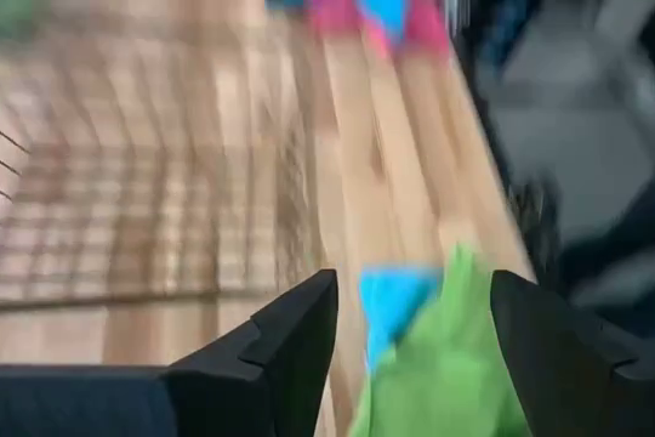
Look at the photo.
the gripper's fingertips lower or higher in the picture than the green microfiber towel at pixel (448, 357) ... Higher.
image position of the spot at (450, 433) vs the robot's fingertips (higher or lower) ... Lower.
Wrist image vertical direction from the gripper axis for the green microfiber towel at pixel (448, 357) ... Down.
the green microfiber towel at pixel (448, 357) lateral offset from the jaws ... Right by 0.044 m.
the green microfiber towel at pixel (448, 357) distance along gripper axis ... 0.178 m.
